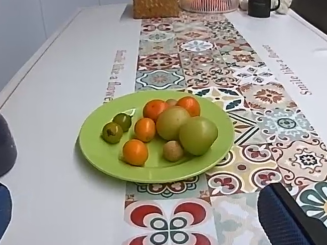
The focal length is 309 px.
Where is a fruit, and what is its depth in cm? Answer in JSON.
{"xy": [161, 128], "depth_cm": 41.2}
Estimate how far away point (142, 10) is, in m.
1.027
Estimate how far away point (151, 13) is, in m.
1.030
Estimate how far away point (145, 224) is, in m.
0.312
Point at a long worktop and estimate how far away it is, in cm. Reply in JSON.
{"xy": [58, 209], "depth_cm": 33.7}
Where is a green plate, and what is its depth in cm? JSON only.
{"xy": [98, 153], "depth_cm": 40.0}
